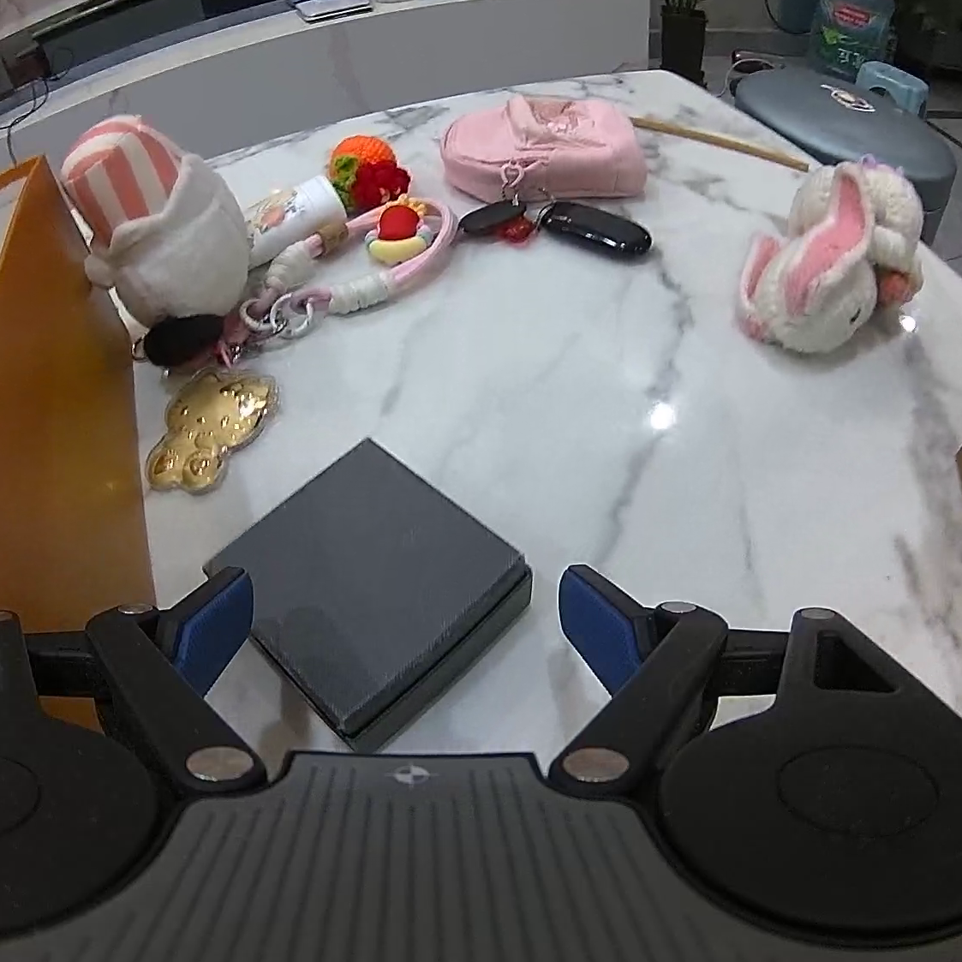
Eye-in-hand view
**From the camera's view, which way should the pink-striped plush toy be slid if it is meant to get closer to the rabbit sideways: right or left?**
Right

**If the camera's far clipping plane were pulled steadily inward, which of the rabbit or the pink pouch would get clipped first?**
The pink pouch

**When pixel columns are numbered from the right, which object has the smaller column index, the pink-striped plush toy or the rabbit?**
The rabbit

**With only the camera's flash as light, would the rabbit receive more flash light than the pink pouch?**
Yes

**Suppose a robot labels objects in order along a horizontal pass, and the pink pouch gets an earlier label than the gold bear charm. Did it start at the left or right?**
Right

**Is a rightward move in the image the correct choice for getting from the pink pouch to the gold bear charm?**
No

